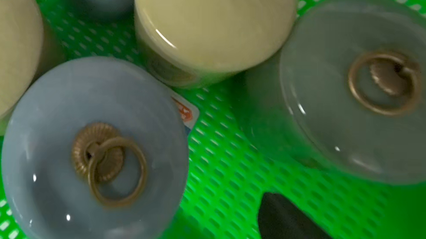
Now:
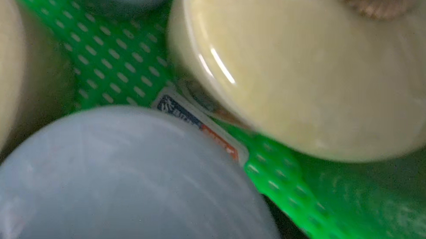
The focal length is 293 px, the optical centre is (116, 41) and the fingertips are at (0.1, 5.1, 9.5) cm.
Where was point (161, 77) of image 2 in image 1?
[135, 61]
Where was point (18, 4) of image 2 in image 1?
[37, 4]
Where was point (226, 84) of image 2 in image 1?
[158, 37]
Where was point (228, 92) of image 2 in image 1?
[161, 43]
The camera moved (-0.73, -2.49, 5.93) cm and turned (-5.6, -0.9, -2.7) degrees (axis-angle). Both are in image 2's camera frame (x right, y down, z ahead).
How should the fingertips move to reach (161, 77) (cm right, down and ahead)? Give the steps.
Match in image 1: (135, 61)
Lens distortion: small
Without the rotation = (135, 61) rotated by (5.6, 0.9, 2.7) degrees = (139, 33)
Disparity in y = 33 - 77 = -44 px
Pixels from centre = 33 - 41 = -8 px
Depth = (focal length · move down - pixels from centre · move ahead) / disparity = (293 · (-2.49) - (-8) · 5.93) / (-44) = (-729.57 - (-47.44)) / (-44) = -682.13 / (-44) = 15.5 cm
Right of the camera = (x - centre x) · depth / focal length = (161 - 116) · 15.5 / 293 = 2.4 cm
Down from the camera = (y - centre y) · depth / focal length = (77 - 41) · 15.5 / 293 = 1.9 cm
Offset = (right, down, depth) - fingertips = (2.4, 1.9, 15.5) - (0.1, 5.1, 9.5) = (2.3, -3.2, 6.0) cm
Between the fingers? no
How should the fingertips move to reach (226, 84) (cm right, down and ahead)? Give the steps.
Match in image 1: (158, 37)
Lens distortion: small
Without the rotation = (158, 37) rotated by (5.6, 0.9, 2.7) degrees = (164, 10)
Disparity in y = 10 - 84 = -74 px
Pixels from centre = 10 - 41 = -31 px
Depth = (focal length · move down - pixels from centre · move ahead) / disparity = (293 · (-2.49) - (-31) · 5.93) / (-74) = (-729.57 - (-183.83)) / (-74) = -545.74 / (-74) = 7.4 cm
Right of the camera = (x - centre x) · depth / focal length = (226 - 116) · 7.4 / 293 = 2.8 cm
Down from the camera = (y - centre y) · depth / focal length = (84 - 41) · 7.4 / 293 = 1.1 cm
Offset = (right, down, depth) - fingertips = (2.8, 1.1, 7.4) - (0.1, 5.1, 9.5) = (2.7, -4.0, -2.1) cm
Between the fingers? no
